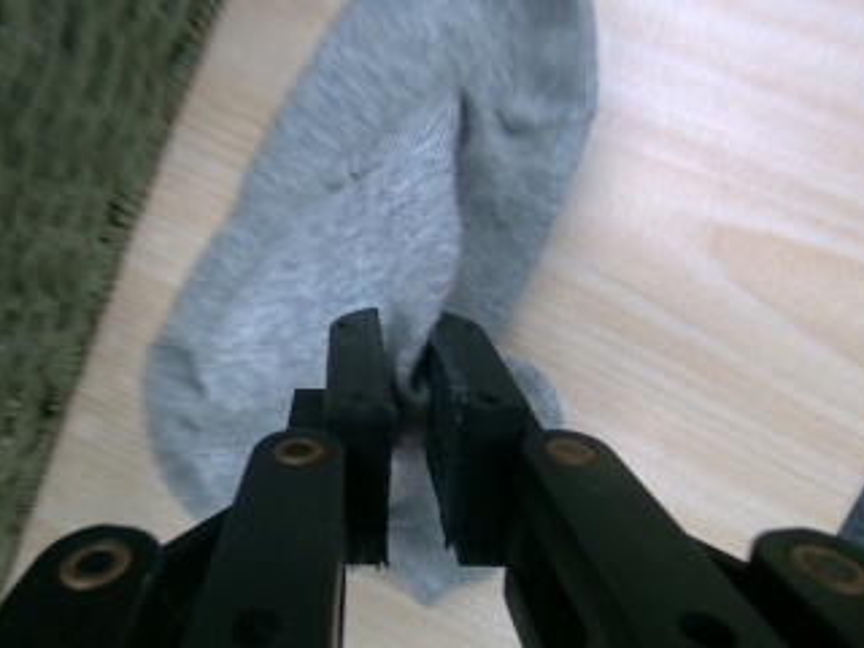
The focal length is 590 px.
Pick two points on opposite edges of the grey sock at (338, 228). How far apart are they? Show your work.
True size ~ 7.2 cm
Opposite edges: (247, 178), (505, 320)
Size in pixels = sqrt((505 - 247)**2 + (320 - 178)**2) = 294 px
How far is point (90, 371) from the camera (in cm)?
16.3
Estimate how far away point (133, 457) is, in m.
0.164
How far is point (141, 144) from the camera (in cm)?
14.1
